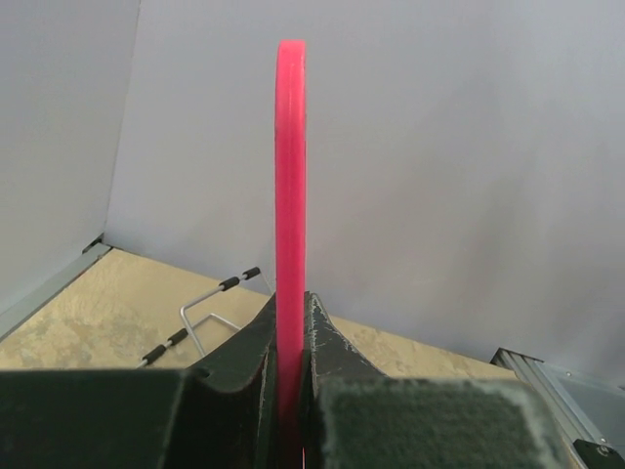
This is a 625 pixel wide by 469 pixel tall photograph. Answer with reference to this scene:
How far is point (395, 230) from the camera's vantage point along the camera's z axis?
617 millimetres

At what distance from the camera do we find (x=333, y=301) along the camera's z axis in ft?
2.180

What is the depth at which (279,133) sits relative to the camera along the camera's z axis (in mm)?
79

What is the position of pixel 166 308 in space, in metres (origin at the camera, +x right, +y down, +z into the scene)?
(-0.199, 0.092, 0.495)

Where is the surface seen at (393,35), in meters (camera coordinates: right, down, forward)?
(0.100, -0.273, 0.511)

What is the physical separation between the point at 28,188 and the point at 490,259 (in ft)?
2.133

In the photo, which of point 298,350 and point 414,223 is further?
point 414,223

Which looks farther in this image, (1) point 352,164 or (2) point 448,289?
(2) point 448,289

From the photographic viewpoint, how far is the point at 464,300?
66.9 centimetres

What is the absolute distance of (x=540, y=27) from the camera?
1.661 feet

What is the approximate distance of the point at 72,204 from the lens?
0.499 m

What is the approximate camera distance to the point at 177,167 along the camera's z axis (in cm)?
57.8

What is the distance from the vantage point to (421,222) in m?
0.612

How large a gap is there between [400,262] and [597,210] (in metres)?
0.325

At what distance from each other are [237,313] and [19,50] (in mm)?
373

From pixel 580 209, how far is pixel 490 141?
0.197 meters

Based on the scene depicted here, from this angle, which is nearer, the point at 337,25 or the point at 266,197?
the point at 337,25

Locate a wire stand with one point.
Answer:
[184,314]
